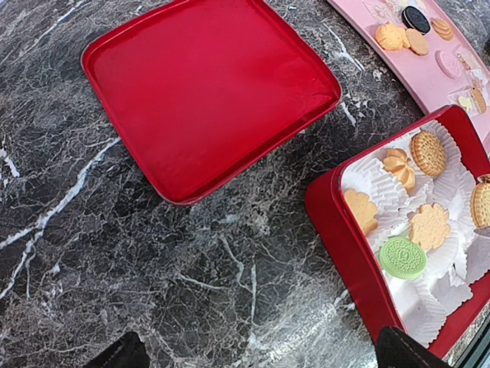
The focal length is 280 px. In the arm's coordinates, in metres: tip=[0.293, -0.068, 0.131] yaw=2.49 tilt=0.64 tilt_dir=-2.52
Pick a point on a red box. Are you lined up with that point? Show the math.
Red box: at (344, 241)
Spot straight below the gripper: (229, 298)
Gap right in the picture ≈ 0.078 m
Gap up in the picture ≈ 0.042 m
Picture right, in the arm's axes = (cos(yaw), sin(yaw)) = (cos(2.49), sin(2.49)) = (-0.795, 0.606)
Picture up, in the arm's axes = (-sin(yaw), cos(yaw)) = (-0.606, -0.795)
Move = gap right × picture right + gap up × picture up = 0.078 × (-0.795, 0.606) + 0.042 × (-0.606, -0.795) = (-0.087, 0.014) m
Target = tip + move = (0.293, -0.068) + (-0.087, 0.014) = (0.206, -0.054) m
Length of the move = √((-0.087)² + 0.014²) = 0.088 m
Lined up (within 0.02 m)? 0.088 ≥ 0.02, so no
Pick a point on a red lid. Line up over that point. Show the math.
Red lid: at (203, 84)
Spot straight below the gripper: (229, 298)
Gap right in the picture ≈ -0.023 m
Gap up in the picture ≈ 0.176 m
Picture right, in the arm's axes = (cos(yaw), sin(yaw)) = (cos(2.49), sin(2.49)) = (-0.795, 0.606)
Picture up, in the arm's axes = (-sin(yaw), cos(yaw)) = (-0.606, -0.795)
Move = gap right × picture right + gap up × picture up = -0.023 × (-0.795, 0.606) + 0.176 × (-0.606, -0.795) = (-0.088, -0.154) m
Target = tip + move = (0.293, -0.068) + (-0.088, -0.154) = (0.205, -0.222) m
Length of the move = √((-0.088)² + (-0.154)²) = 0.177 m
Lined up before the move (within 0.02 m)? 0.177 ≥ 0.02, so no
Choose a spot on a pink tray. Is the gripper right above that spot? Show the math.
Pink tray: at (429, 86)
Spot straight below the gripper: (229, 298)
Gap right in the picture ≈ 0.240 m
Gap up in the picture ≈ 0.221 m
Picture right, in the arm's axes = (cos(yaw), sin(yaw)) = (cos(2.49), sin(2.49)) = (-0.795, 0.606)
Picture up, in the arm's axes = (-sin(yaw), cos(yaw)) = (-0.606, -0.795)
Move = gap right × picture right + gap up × picture up = 0.240 × (-0.795, 0.606) + 0.221 × (-0.606, -0.795) = (-0.325, -0.030) m
Target = tip + move = (0.293, -0.068) + (-0.325, -0.030) = (-0.032, -0.098) m
Length of the move = √((-0.325)² + (-0.030)²) = 0.326 m
Lined up (within 0.02 m)? 0.326 ≥ 0.02, so no
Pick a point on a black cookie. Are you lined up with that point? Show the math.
Black cookie: at (414, 18)
Spot straight below the gripper: (229, 298)
Gap right in the picture ≈ 0.242 m
Gap up in the picture ≈ 0.328 m
Picture right, in the arm's axes = (cos(yaw), sin(yaw)) = (cos(2.49), sin(2.49)) = (-0.795, 0.606)
Picture up, in the arm's axes = (-sin(yaw), cos(yaw)) = (-0.606, -0.795)
Move = gap right × picture right + gap up × picture up = 0.242 × (-0.795, 0.606) + 0.328 × (-0.606, -0.795) = (-0.391, -0.114) m
Target = tip + move = (0.293, -0.068) + (-0.391, -0.114) = (-0.098, -0.182) m
Length of the move = √((-0.391)² + (-0.114)²) = 0.407 m
Lined up (within 0.02 m)? 0.407 ≥ 0.02, so no
